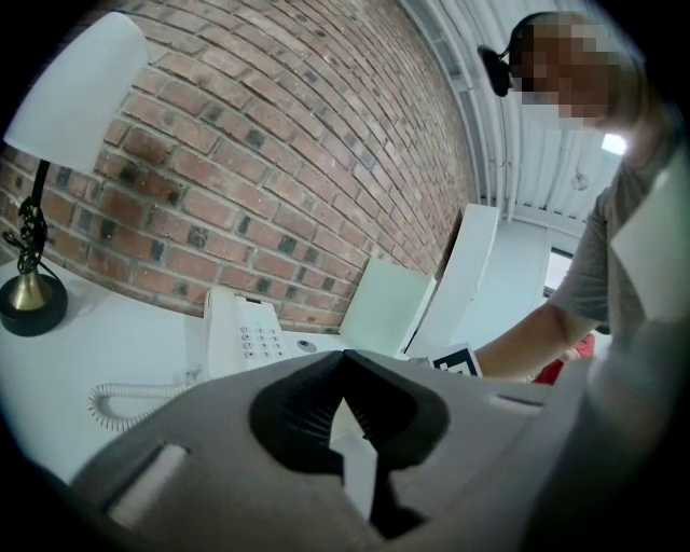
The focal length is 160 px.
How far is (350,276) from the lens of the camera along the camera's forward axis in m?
0.578

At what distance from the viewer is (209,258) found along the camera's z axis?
28.7 cm

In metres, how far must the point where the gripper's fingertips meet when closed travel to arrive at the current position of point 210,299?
0.297

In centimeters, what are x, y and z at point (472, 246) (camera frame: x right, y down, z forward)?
(96.0, -21.2, 102.5)

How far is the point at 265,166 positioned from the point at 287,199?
9.0cm

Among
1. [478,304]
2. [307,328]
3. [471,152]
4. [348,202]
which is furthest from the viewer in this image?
[478,304]

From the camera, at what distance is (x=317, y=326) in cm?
55.2

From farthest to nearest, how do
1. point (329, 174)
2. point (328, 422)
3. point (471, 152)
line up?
point (471, 152) > point (329, 174) > point (328, 422)

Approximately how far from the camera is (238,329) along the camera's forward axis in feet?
0.867

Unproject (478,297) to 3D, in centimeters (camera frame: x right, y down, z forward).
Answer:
(176.5, 29.6, 178.6)

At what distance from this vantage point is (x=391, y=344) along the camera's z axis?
466 millimetres

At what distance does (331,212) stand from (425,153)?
0.631m

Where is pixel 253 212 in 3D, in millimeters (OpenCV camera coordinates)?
(-198, -136, 319)

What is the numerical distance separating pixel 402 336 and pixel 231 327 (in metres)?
0.432

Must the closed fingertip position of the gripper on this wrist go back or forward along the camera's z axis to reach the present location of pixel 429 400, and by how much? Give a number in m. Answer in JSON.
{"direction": "back", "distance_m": 0.060}

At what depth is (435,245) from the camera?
1005mm

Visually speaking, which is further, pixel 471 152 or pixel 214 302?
pixel 471 152

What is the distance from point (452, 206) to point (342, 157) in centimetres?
105.1

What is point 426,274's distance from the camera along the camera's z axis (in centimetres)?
105.7

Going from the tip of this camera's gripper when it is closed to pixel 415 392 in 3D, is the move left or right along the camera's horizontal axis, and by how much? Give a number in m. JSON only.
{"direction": "right", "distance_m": 0.022}

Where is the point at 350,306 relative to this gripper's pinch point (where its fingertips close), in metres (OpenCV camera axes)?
(0.018, 0.070, 0.506)

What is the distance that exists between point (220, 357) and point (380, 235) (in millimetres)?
593

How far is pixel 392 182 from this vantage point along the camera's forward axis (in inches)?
22.08

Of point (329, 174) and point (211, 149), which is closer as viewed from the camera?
point (211, 149)

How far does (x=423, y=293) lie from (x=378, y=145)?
509mm

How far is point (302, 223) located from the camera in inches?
15.83
